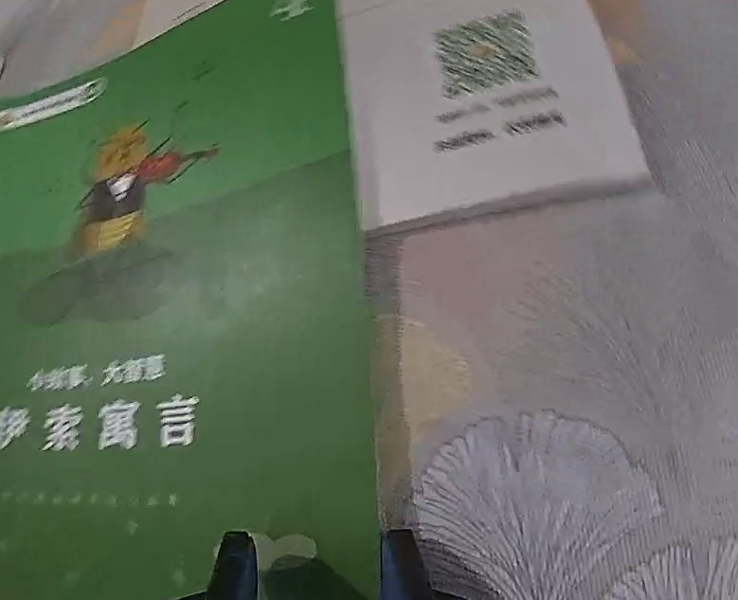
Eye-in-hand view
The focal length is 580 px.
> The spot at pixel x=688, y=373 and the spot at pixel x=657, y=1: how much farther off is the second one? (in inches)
1.1 inches
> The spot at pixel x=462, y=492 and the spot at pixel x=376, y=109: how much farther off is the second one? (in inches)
1.6 inches
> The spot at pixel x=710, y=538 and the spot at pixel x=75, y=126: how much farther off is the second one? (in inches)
4.8 inches
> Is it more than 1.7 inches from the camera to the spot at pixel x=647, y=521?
yep
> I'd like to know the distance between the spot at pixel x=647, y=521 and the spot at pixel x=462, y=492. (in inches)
1.5 inches
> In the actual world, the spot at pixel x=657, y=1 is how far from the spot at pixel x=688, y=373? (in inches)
4.0 inches
